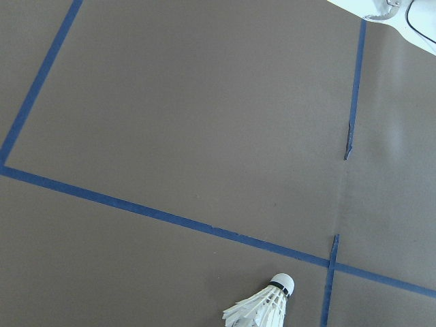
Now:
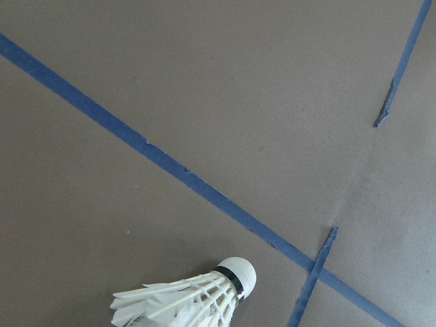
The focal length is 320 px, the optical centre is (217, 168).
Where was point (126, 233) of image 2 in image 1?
[217, 278]
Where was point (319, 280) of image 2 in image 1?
[335, 270]
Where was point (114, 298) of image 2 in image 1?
[223, 313]
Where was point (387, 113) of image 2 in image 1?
[351, 147]
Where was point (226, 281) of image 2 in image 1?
[277, 289]
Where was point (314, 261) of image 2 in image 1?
[329, 260]
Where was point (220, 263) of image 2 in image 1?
[271, 280]
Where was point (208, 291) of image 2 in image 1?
[269, 297]
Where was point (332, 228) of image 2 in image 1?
[334, 236]
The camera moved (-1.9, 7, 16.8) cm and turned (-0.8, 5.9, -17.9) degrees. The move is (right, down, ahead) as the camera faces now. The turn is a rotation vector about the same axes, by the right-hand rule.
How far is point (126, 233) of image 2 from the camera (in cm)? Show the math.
Match in image 1: (217, 278)
Lens distortion: small
Without the rotation = (217, 278) rotated by (0.8, -5.9, 17.9) degrees = (151, 264)
Shift in y = 264 - 233 = 31 px
Pixels from centre = 264 - 168 = 96 px
Depth = (focal length * move down - pixels from centre * move ahead) / shift = (320 * 7 - 96 * 16.8) / 31 = (2240 - 1612.8) / 31 = 627.2 / 31 = 20.2 cm
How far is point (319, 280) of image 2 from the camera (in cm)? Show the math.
Match in image 1: (335, 270)
Lens distortion: small
Without the rotation = (335, 270) rotated by (0.8, -5.9, 17.9) degrees = (264, 288)
Shift in x = 264 - 319 = -55 px
Pixels from centre = 264 - 217 = 47 px
Depth = (focal length * move right - pixels from centre * move ahead) / shift = (320 * (-1.9) - 47 * 16.8) / (-55) = (-608 - 789.6) / (-55) = -1397.6 / (-55) = 25.4 cm
